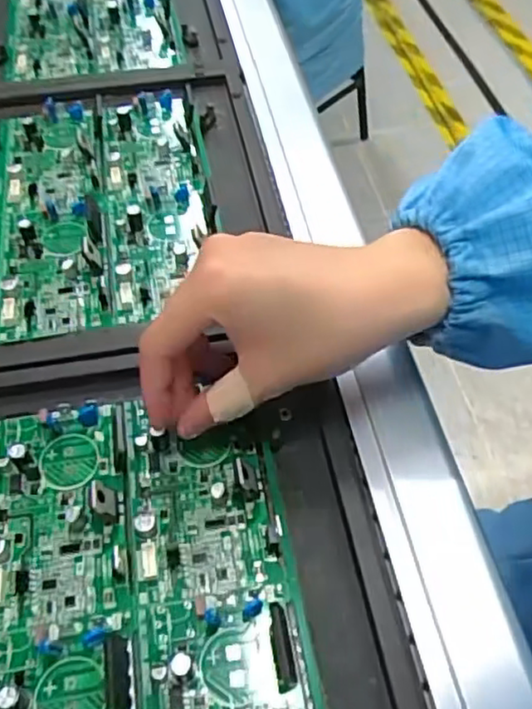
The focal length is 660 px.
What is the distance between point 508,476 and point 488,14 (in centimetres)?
166.0

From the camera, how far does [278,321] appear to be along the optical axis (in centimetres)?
29.4

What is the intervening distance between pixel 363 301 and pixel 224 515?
0.124m

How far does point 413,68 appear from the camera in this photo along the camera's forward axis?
1.855m

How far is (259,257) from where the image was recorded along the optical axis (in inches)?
11.69

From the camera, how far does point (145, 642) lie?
29.5cm

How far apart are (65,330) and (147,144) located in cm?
17.3

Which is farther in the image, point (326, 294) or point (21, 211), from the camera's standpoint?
point (21, 211)

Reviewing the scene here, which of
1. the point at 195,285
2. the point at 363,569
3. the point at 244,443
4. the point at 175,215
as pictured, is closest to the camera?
the point at 195,285

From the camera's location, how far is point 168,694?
283 millimetres

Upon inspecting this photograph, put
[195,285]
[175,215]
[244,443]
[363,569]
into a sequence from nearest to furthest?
[195,285] < [363,569] < [244,443] < [175,215]

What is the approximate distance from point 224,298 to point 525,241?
0.139 m

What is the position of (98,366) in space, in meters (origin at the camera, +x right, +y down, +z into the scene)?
(-0.093, 0.007, 0.365)

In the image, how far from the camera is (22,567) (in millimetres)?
311

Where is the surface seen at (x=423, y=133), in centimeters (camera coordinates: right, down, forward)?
(40.5, -56.8, 168.1)

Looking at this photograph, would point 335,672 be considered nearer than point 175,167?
Yes

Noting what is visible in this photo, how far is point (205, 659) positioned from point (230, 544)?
5.1 centimetres

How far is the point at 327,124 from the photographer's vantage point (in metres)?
1.615

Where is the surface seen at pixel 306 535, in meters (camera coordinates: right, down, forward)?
(0.019, 0.087, 0.319)

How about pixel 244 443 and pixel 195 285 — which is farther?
pixel 244 443

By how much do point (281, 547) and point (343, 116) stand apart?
4.725 ft

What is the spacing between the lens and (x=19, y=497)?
1.083 ft

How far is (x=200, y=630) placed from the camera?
0.298 m
